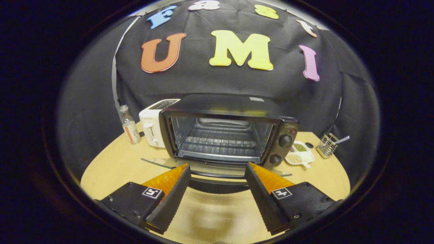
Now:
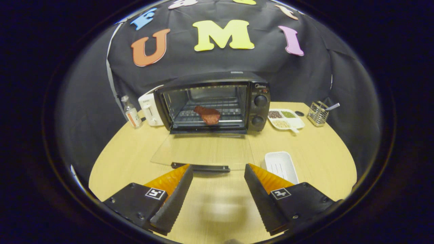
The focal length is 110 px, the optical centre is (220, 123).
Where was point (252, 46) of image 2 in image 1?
[271, 68]
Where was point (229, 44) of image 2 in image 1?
[247, 62]
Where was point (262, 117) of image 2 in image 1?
[281, 156]
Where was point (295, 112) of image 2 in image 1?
[305, 143]
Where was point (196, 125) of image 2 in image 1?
[205, 158]
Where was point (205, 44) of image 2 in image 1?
[222, 59]
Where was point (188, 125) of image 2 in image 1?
[196, 156]
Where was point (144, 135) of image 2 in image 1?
[142, 153]
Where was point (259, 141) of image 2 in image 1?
hidden
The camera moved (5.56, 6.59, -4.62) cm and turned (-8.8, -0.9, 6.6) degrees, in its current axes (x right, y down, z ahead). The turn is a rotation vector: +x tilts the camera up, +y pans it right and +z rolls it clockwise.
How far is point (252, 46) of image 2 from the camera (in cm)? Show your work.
Match in image 1: (271, 68)
Lens distortion: too large to triangulate
Estimated depth: about 47.2 cm
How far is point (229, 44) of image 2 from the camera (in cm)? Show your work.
Match in image 1: (247, 62)
Lens distortion: too large to triangulate
Estimated depth: about 47.3 cm
